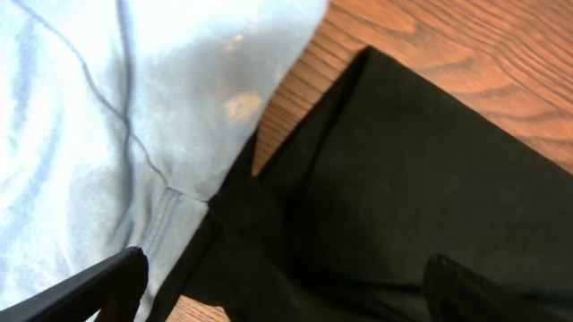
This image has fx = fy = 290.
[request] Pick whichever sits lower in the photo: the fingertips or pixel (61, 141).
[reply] The fingertips
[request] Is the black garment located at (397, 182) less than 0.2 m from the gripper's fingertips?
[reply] Yes
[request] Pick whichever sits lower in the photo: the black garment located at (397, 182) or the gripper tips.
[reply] The gripper tips
